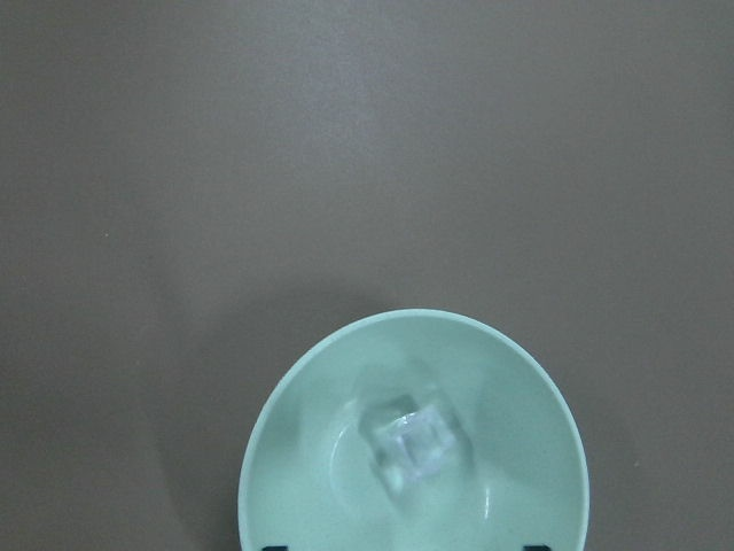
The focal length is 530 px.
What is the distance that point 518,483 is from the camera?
0.232 m

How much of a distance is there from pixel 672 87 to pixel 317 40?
226 millimetres

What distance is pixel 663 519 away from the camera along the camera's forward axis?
10.93 inches

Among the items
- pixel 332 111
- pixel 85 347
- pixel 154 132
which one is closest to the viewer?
pixel 85 347

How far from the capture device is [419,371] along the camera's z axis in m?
0.239

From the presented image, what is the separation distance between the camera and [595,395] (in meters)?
0.282

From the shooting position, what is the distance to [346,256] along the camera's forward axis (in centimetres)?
26.4

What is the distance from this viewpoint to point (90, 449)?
8.80 inches

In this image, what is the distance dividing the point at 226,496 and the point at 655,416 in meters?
0.225

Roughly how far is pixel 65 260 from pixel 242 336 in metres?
0.084

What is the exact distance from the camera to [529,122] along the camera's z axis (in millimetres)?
303

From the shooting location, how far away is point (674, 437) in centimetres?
28.9

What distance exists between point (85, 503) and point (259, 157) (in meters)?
0.171

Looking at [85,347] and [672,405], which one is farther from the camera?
[672,405]

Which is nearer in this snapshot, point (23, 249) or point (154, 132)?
point (23, 249)

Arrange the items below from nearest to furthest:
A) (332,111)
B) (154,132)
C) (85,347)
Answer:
1. (85,347)
2. (154,132)
3. (332,111)

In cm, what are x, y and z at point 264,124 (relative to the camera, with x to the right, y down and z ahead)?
(-5.2, -7.7, 26.7)

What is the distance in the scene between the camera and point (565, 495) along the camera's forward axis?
0.213 metres

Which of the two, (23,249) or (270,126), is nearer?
(23,249)

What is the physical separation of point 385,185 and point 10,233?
0.568 feet

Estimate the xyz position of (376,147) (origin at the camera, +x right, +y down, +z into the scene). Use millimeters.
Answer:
(5, -68, 278)

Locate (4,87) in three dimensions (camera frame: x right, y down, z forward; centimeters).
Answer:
(-16.6, -8.7, 24.2)
